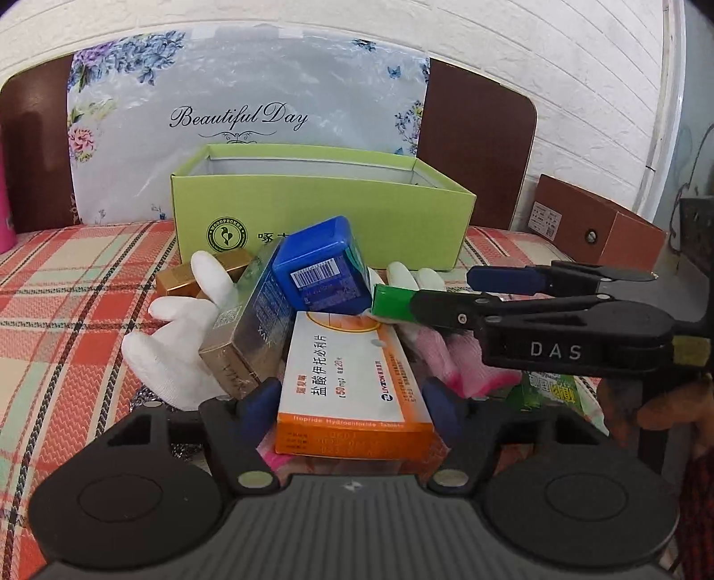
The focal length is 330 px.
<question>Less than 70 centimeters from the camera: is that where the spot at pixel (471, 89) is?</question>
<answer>Yes</answer>
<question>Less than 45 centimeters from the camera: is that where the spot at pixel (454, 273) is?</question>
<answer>Yes</answer>
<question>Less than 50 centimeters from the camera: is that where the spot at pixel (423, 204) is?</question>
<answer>Yes</answer>
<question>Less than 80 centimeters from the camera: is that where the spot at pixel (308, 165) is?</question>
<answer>Yes</answer>
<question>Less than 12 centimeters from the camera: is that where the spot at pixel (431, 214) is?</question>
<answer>No</answer>
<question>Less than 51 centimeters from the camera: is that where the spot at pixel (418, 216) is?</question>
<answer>Yes</answer>
